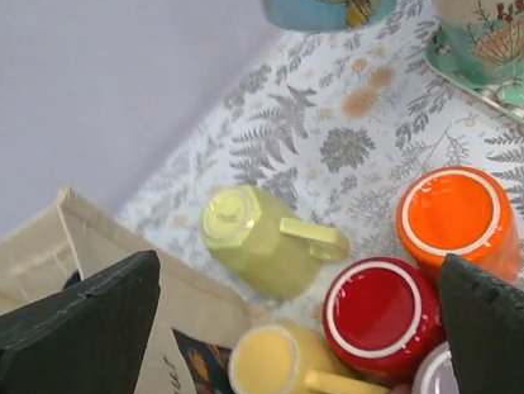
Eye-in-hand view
<question>If the orange mug @ (456, 210) slides left in the image, does the sideways gap between it and the yellow mug @ (287, 374) get smaller?</question>
<answer>yes</answer>
<question>If this image had been mistakenly mirrored left-to-right, on which side of the yellow mug @ (287, 374) would the red mug @ (382, 327) appear, right or left?</question>
<answer>left</answer>
<question>Trimming a strip off just one side edge, which side, left or right, would you crop to cut out the pale yellow-green mug @ (253, 235) but keep the red mug @ (382, 327)?</question>
<answer>left</answer>
